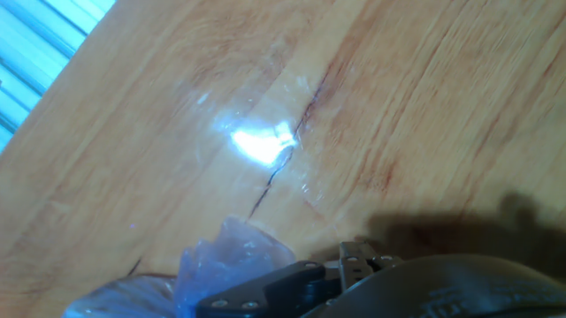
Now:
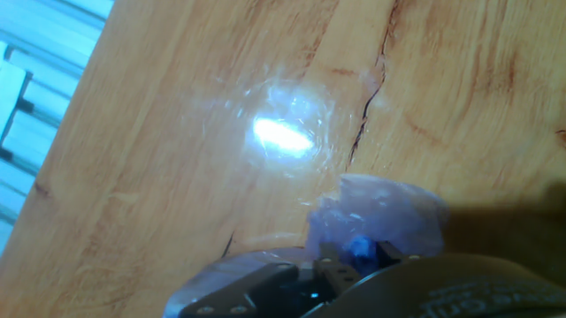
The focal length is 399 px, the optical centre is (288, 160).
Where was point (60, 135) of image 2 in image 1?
[14, 141]
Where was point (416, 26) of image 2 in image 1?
[325, 121]
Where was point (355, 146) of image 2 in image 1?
[257, 205]
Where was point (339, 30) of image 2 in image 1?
[264, 110]
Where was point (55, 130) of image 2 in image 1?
[10, 134]
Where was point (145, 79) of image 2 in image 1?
[96, 111]
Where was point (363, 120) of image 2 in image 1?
[267, 186]
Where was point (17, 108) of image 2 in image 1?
out of view
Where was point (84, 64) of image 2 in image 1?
[46, 85]
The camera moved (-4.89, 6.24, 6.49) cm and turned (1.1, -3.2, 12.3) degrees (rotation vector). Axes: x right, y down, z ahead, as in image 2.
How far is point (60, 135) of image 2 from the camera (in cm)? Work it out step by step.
Match in image 1: (14, 141)
Lens distortion: small
Without the rotation = (14, 141) rotated by (-1.1, 3.2, -12.3) degrees = (48, 204)
Disparity in y = 204 - 135 = 69 px
Pixels from centre = 204 - 160 = 44 px
Depth = (focal length · move down - pixels from centre · move ahead) / disparity = (399 · 6.24 - 44 · 6.49) / 69 = (2489.76 - 285.56) / 69 = 2204.2 / 69 = 31.9 cm
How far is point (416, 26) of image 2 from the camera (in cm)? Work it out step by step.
Match in image 1: (325, 121)
Lens distortion: small
Without the rotation = (325, 121) rotated by (-1.1, 3.2, -12.3) degrees = (339, 119)
Disparity in y = 119 - 26 = 93 px
Pixels from centre = 119 - 160 = -41 px
Depth = (focal length · move down - pixels from centre · move ahead) / disparity = (399 · 6.24 - (-41) · 6.49) / 93 = (2489.76 - (-266.09)) / 93 = 2755.85 / 93 = 29.6 cm
